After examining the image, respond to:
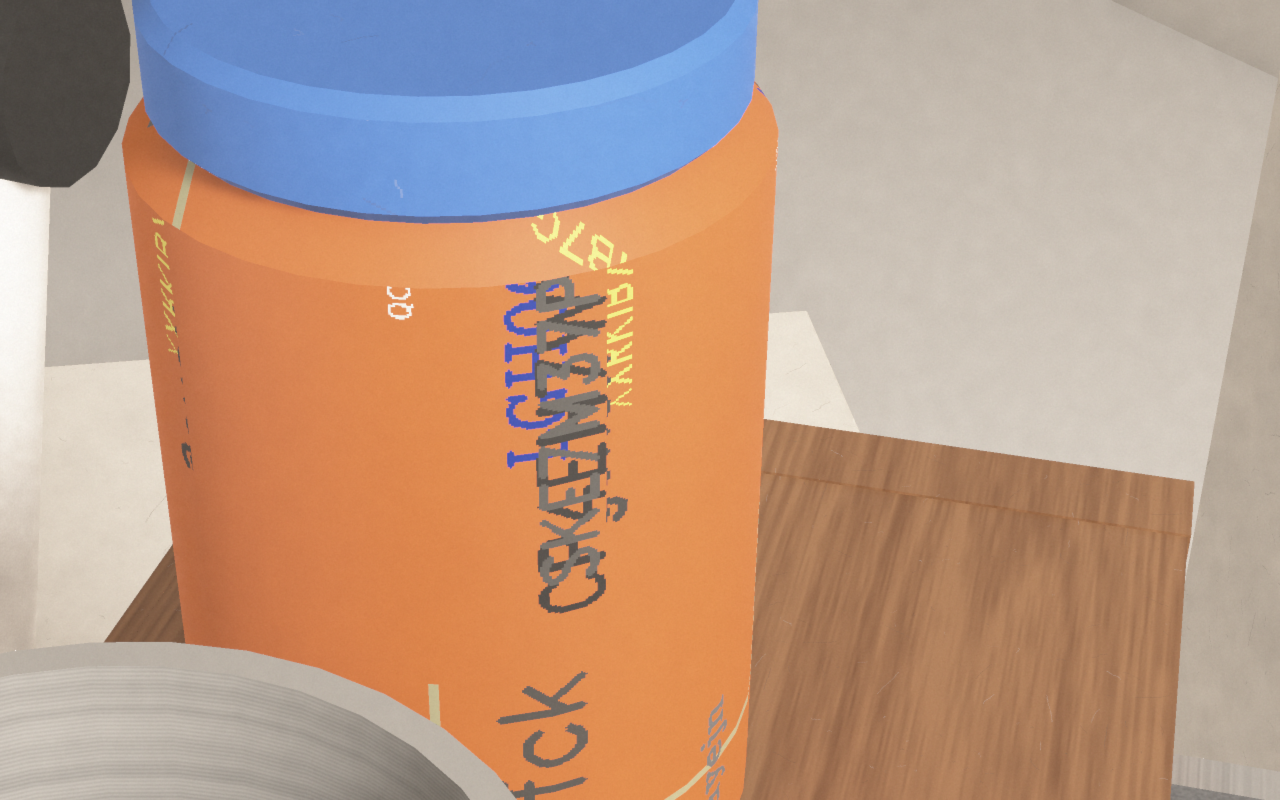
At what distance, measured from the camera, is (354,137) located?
23.2 centimetres

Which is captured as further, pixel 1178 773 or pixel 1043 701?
pixel 1178 773

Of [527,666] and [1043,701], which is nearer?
[527,666]

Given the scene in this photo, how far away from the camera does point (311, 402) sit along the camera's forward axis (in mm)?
248

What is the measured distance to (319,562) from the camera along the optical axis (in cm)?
26.1

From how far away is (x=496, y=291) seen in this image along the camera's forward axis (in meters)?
0.238

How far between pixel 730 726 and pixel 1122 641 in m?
0.087

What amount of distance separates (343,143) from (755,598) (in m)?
0.155

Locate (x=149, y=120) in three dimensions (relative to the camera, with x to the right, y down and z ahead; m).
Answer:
(-0.058, -0.033, 0.262)

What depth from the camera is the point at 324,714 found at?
0.574ft

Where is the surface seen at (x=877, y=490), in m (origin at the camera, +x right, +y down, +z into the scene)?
(0.042, 0.016, 0.393)

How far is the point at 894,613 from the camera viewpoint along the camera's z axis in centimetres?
36.4

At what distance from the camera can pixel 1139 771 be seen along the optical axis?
333mm

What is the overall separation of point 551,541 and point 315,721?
84mm

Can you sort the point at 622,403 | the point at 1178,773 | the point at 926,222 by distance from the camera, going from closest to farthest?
the point at 622,403 → the point at 1178,773 → the point at 926,222

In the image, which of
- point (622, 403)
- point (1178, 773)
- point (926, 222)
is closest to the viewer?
point (622, 403)

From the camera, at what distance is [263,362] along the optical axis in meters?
0.248

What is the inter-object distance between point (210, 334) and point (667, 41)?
6.1cm

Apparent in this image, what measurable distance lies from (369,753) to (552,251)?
0.080 meters

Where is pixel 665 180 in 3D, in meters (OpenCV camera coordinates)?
(0.003, -0.024, 0.248)

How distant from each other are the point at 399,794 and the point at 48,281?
3029mm

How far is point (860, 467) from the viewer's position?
1.305 ft
